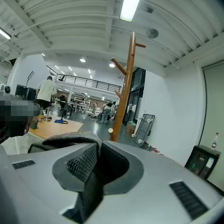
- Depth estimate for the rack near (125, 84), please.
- Roughly 0.30m from the viewpoint.
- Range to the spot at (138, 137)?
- It's roughly 2.57m from the lens.
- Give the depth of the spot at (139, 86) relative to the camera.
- About 3.98m.
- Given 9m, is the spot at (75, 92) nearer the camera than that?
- yes
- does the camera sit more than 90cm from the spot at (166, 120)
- yes
